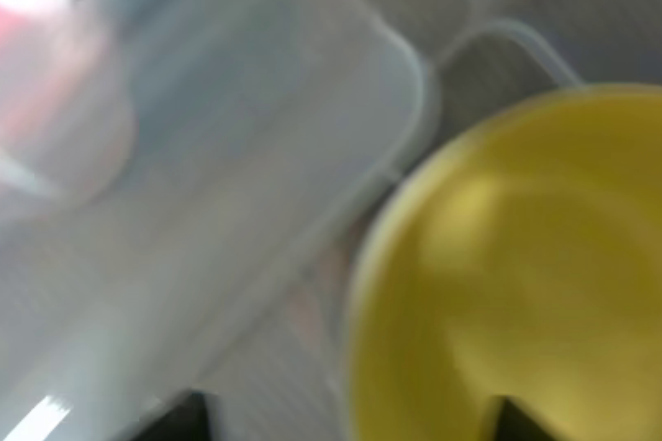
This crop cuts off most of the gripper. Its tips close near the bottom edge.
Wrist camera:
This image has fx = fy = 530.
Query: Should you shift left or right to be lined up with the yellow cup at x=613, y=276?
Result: Confirmed: right.
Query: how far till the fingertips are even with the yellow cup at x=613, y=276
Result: Close to 0.077 m.
